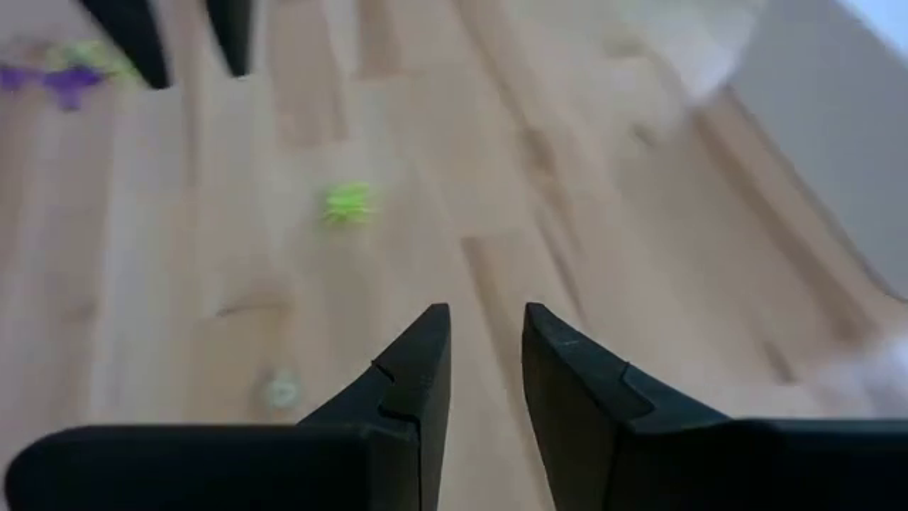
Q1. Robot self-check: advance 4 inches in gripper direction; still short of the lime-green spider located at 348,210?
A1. yes

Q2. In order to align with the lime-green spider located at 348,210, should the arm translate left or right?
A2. Left, judging by the image.

